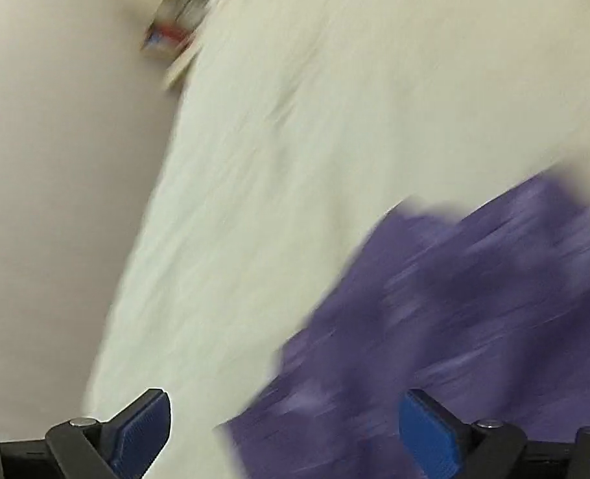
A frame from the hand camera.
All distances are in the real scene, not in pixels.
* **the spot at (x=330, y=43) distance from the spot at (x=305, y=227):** 25.2 centimetres
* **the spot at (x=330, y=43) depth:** 53.4 centimetres
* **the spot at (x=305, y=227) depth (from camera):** 41.5 centimetres
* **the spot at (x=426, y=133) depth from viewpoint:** 33.4 centimetres
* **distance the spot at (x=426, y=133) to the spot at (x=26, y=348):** 122.0 centimetres
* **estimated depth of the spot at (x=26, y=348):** 115.3 centimetres
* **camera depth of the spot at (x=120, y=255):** 141.5 centimetres
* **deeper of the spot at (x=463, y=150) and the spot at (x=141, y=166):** The spot at (x=141, y=166)
